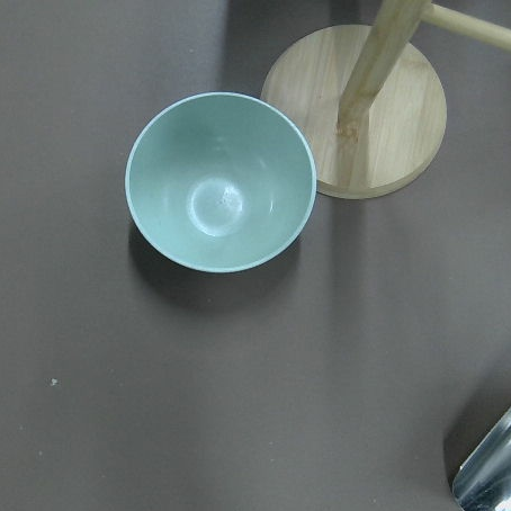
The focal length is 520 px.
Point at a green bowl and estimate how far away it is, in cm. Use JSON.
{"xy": [221, 182], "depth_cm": 41.7}
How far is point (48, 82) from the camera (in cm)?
44.8
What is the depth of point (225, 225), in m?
0.410
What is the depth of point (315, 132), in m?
0.420
